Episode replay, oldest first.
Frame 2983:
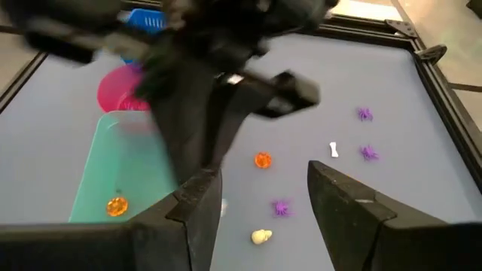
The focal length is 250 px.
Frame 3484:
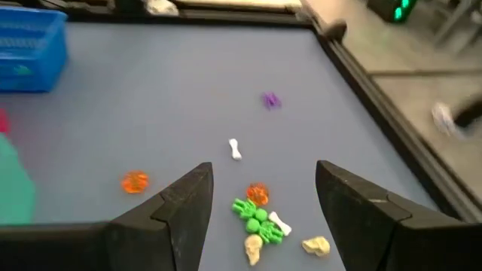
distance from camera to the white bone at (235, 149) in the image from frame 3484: 29.2 centimetres
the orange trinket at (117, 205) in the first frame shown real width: 2.3 centimetres
